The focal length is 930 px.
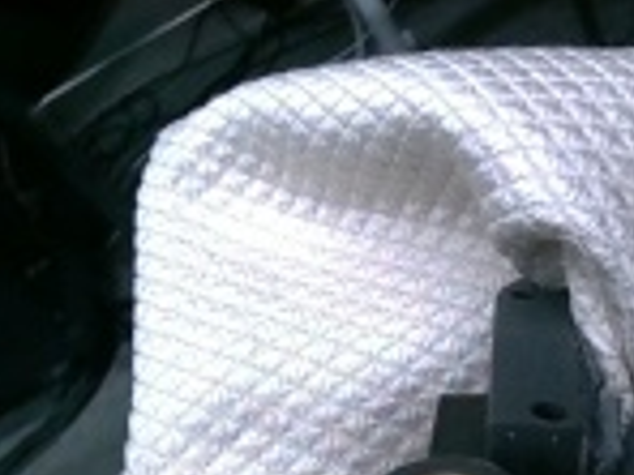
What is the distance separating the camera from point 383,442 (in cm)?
11.3

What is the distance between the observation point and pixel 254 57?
1989mm

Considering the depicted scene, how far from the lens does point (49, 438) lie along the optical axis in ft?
5.055

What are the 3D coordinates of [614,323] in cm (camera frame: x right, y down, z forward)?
(3.1, 0.9, 9.3)

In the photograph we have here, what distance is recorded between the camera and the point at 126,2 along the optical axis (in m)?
2.050

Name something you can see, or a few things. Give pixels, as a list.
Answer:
- white cloth [524, 241]

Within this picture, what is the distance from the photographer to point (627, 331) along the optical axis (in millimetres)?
92

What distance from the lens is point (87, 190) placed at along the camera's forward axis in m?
1.443

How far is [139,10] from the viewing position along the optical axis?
2066mm

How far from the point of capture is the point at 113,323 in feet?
5.332
